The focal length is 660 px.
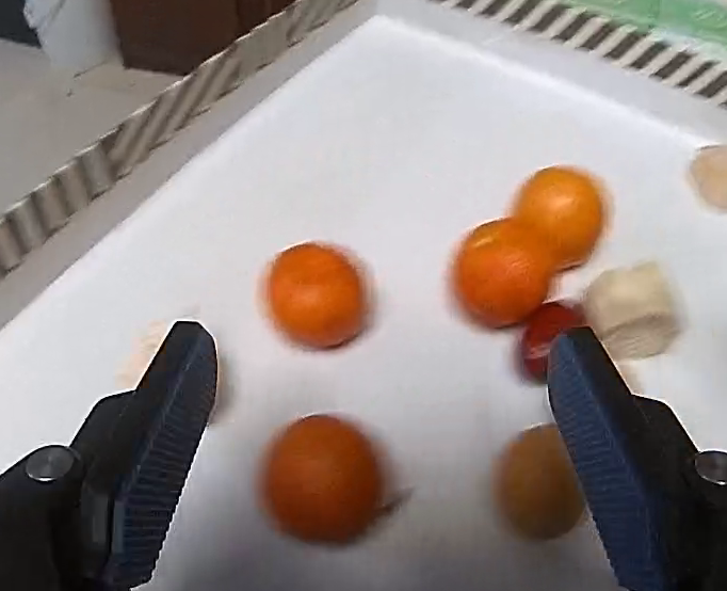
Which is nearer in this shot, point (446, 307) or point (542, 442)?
point (542, 442)

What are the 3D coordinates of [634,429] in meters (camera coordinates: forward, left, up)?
(0.088, -0.039, -0.020)

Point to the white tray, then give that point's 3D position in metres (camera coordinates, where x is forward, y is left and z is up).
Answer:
(495,80), at (0.286, -0.061, 0.097)

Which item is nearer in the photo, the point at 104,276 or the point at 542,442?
the point at 542,442

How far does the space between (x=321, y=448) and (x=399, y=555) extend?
0.127ft

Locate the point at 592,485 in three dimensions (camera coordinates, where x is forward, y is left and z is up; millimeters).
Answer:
(95, -35, -31)

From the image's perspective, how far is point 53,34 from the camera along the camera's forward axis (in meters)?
1.613

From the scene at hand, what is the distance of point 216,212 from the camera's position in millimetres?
227

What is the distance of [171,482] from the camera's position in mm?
95

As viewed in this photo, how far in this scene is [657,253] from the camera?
0.223m

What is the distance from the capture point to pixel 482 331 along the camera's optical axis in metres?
0.201

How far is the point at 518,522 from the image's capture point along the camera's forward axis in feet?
0.495

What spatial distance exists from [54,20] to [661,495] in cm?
191.6

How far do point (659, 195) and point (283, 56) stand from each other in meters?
0.167

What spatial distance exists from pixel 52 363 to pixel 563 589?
0.157 m

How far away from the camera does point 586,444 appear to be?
10.0 centimetres

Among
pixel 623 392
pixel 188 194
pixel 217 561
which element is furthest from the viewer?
pixel 188 194

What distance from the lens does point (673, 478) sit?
3.07 inches
